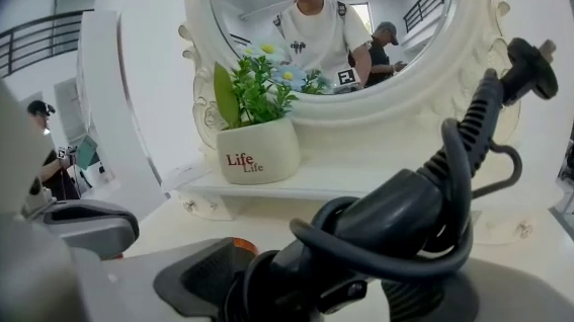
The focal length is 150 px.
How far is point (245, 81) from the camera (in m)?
0.18
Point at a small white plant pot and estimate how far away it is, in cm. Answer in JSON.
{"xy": [257, 154], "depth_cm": 18.2}
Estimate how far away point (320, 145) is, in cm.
25.6
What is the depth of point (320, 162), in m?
0.24
